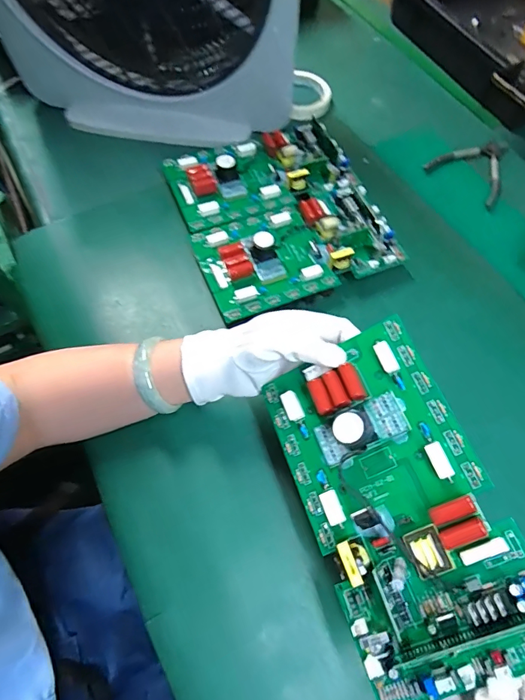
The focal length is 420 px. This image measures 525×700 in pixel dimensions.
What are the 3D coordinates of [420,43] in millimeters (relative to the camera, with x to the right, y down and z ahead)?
(263, -509, 673)

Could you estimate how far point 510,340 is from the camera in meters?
0.460

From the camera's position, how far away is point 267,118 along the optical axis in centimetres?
65.3

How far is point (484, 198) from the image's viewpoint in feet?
1.814

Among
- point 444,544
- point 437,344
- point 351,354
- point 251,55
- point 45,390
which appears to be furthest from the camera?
point 251,55

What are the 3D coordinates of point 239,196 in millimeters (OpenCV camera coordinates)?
(-27, -188, 514)

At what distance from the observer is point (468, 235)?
522 millimetres

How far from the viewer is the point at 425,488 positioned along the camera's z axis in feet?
0.911

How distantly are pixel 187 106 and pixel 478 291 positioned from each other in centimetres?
45.2

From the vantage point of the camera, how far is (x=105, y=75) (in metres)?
0.549

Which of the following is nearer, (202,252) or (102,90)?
(202,252)

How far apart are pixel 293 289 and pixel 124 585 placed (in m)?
0.340

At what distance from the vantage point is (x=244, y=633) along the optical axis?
0.341 metres

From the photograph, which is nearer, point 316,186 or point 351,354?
point 351,354

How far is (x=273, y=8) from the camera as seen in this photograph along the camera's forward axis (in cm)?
46.1

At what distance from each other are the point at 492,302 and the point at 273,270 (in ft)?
0.858

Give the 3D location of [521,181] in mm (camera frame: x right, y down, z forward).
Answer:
(379, -247, 585)

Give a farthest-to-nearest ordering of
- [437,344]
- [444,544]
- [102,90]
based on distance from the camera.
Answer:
[102,90], [437,344], [444,544]

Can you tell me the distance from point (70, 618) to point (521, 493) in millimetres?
448

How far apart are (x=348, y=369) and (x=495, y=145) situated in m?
0.524

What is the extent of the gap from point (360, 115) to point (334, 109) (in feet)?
0.132

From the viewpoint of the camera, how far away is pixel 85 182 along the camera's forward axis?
1.865 ft

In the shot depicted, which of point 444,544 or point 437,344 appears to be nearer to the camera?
point 444,544
